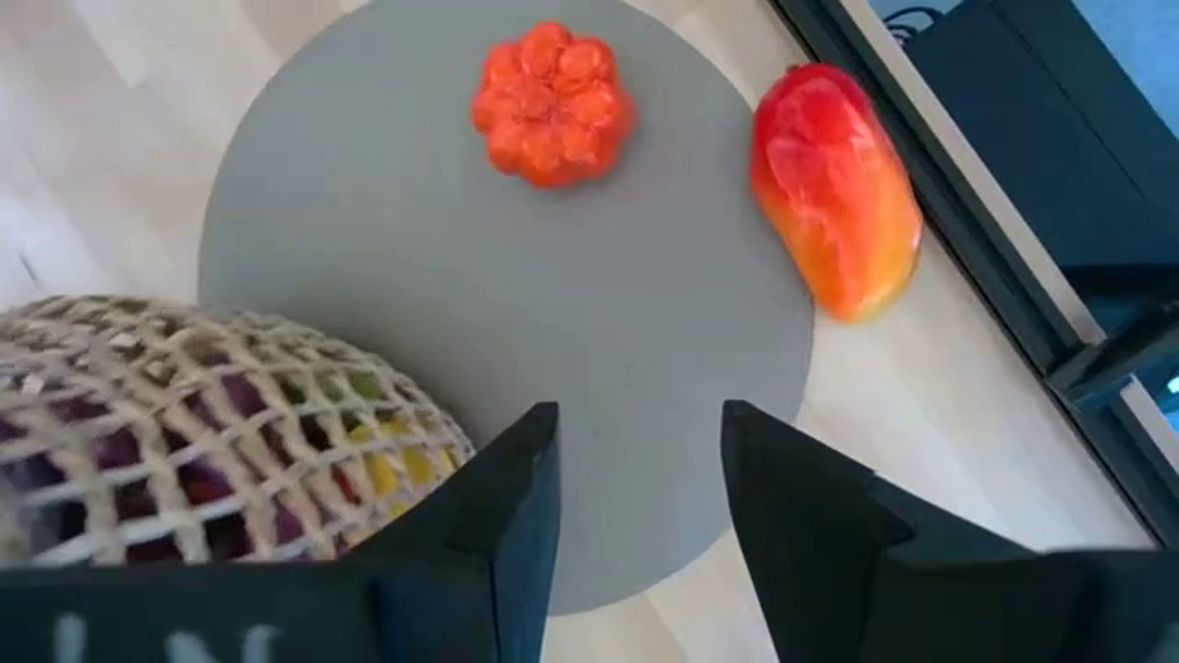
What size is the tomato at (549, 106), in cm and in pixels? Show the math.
True size ≈ 7.1 cm
Endpoints: (523, 36), (578, 181)
Size in pixels = √((578 - 523)² + (181 - 36)²) = 155 px
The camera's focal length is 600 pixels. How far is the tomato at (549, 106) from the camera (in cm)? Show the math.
Depth = focal length × true size / size in pixels = 600 × 7.1 / 155 = 27.5 cm
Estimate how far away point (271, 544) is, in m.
0.206
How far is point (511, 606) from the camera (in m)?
0.064
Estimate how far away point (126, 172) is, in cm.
38.4
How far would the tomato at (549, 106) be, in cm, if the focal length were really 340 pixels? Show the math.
Depth = focal length × true size / size in pixels = 340 × 7.1 / 155 = 15.6 cm
